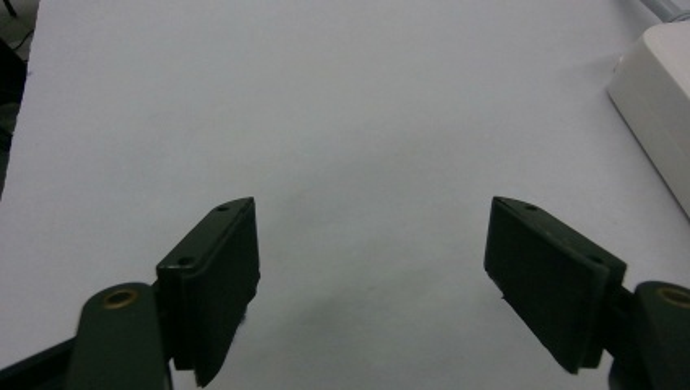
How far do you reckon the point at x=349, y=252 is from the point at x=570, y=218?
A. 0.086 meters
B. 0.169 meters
A
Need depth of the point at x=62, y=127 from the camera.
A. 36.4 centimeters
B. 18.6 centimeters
B
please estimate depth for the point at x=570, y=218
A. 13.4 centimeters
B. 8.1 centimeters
A
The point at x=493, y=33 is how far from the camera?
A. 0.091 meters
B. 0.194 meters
B
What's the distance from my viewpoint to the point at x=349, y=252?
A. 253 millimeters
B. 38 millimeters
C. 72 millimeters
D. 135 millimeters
D
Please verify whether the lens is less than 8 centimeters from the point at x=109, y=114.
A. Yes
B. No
B
